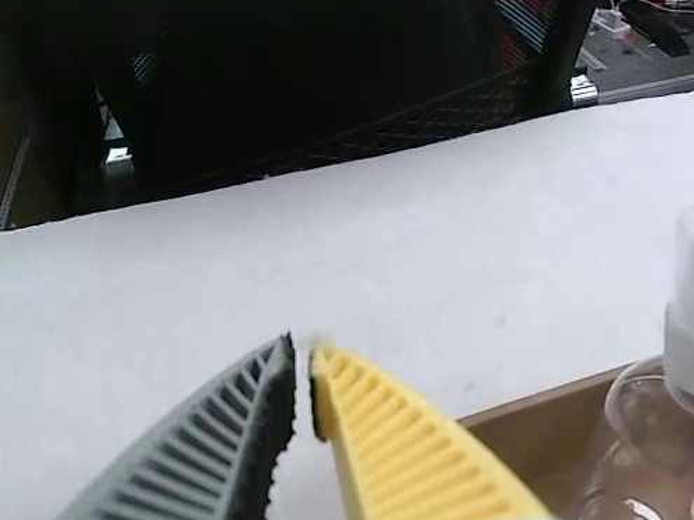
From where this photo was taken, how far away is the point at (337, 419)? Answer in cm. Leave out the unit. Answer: 11.1
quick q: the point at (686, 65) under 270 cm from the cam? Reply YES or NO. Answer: YES
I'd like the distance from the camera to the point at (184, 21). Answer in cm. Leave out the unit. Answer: 54.8
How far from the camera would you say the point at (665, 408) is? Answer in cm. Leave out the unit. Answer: 17.4
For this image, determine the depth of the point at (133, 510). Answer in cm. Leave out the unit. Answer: 8.6
